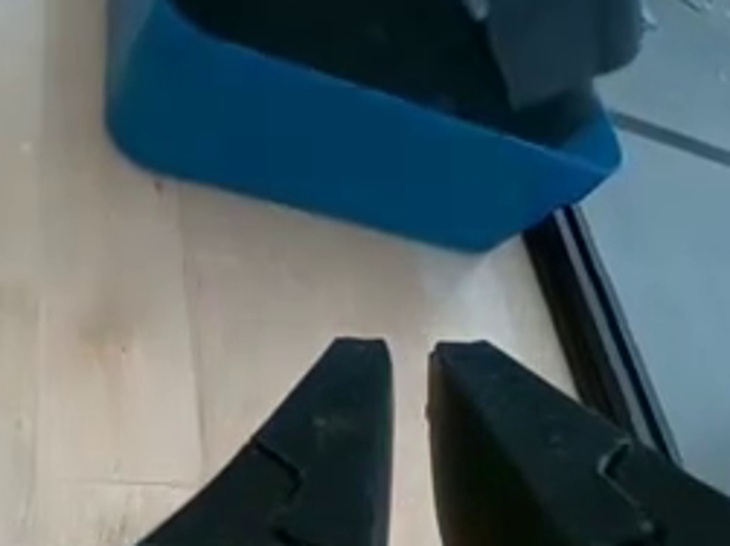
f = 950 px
How far is the spot at <507, 178> located from the spot at <199, 323> in mm? A rough figure will do. -> Best guess: 135mm.
What's the camera's distance to the spot at <647, 117> in mm? A rough figure will do. -> Estimated at 2475mm.
The spot at <295, 27> — depth in mm? A rough figure will do. -> It's 333mm away.
Where along the depth axis is the spot at <507, 178>, counting from the camera in mm? A rough figure will do. -> The spot at <507, 178> sits about 360mm away.
Which of the spot at <18, 126> or the spot at <687, 222> is the shorter distance from the camera? -> The spot at <18, 126>.
